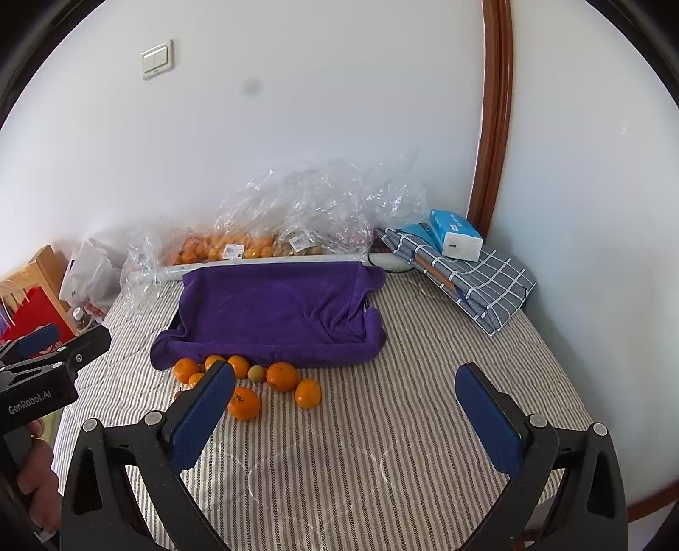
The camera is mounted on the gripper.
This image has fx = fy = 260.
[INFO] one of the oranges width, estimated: 42 millimetres
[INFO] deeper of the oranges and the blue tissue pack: The blue tissue pack
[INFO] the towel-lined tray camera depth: 439 millimetres
